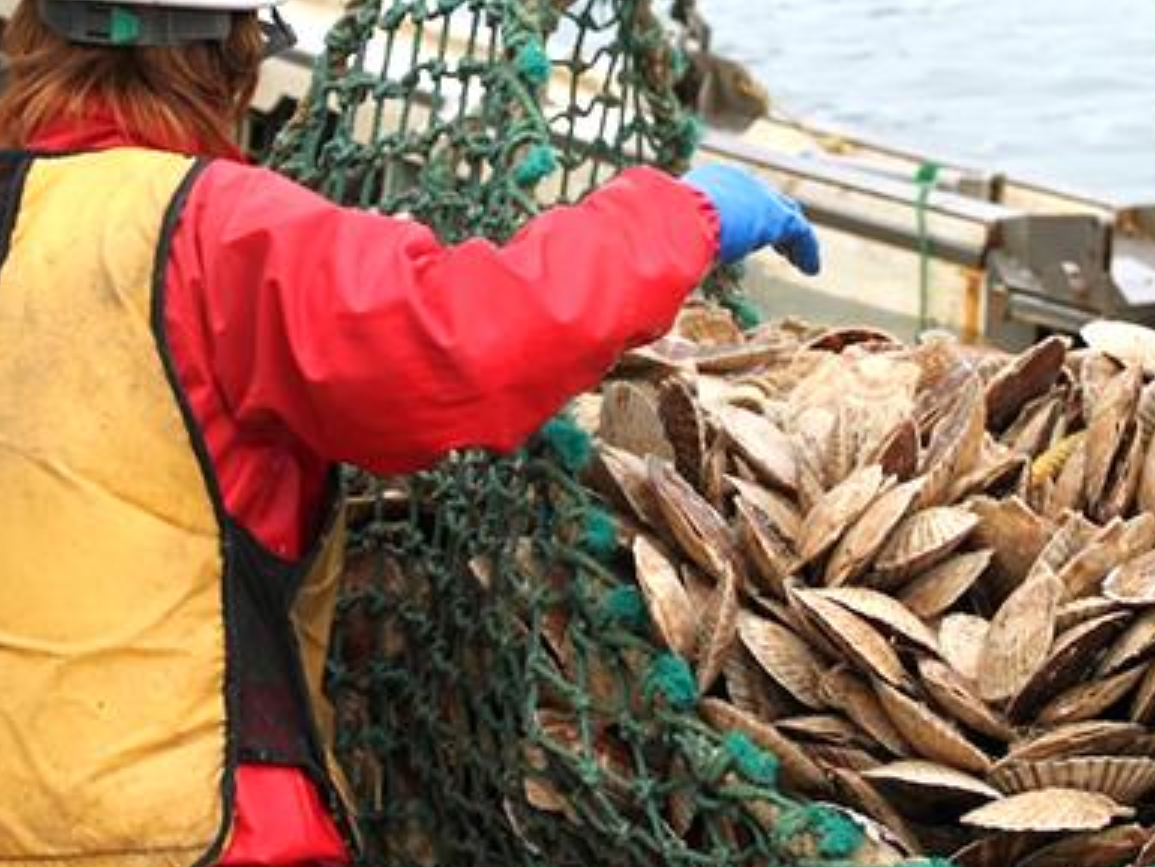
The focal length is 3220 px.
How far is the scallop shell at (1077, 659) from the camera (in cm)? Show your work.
Opposite edges: (1011, 716), (1128, 615)
Real span: about 14.6 cm
Span in pixels = sqrt((1128 - 1011)^2 + (716 - 615)^2) = 155 px
Depth = focal length * real span / span in pixels = 3220 * 14.6 / 155 = 303.3 cm
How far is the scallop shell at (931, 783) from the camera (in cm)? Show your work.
Opposite edges: (865, 777), (1000, 795)
Real span: about 12.7 cm
Span in pixels = sqrt((1000 - 865)^2 + (795 - 777)^2) = 136 px
Depth = focal length * real span / span in pixels = 3220 * 12.7 / 136 = 300.7 cm
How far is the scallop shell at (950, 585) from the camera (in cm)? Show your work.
Opposite edges: (909, 609), (990, 553)
Real span: about 9.6 cm
Span in pixels = sqrt((990 - 909)^2 + (609 - 553)^2) = 98 px
Depth = focal length * real span / span in pixels = 3220 * 9.6 / 98 = 315.4 cm
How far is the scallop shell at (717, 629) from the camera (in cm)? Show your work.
Opposite edges: (724, 578), (708, 691)
Real span: about 10.7 cm
Span in pixels = sqrt((724 - 708)^2 + (691 - 578)^2) = 114 px
Depth = focal length * real span / span in pixels = 3220 * 10.7 / 114 = 302.2 cm
